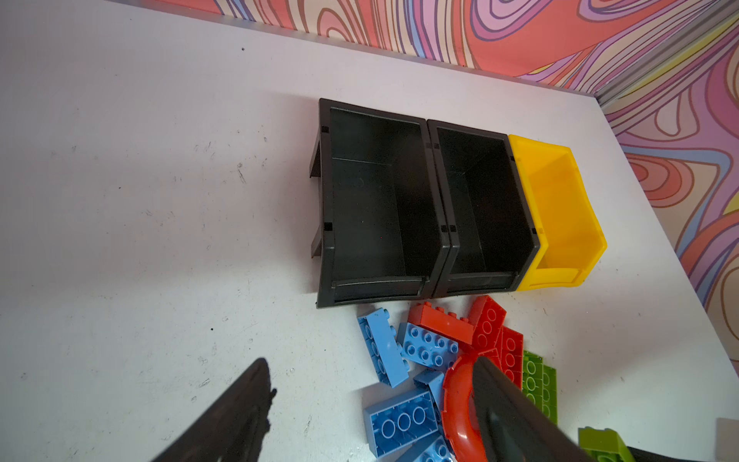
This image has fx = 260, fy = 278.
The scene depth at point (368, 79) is 39.2 cm.
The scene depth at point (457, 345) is 28.0 cm.
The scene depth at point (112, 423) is 19.0 cm.
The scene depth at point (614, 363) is 37.0 cm.
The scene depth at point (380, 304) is 28.3 cm.
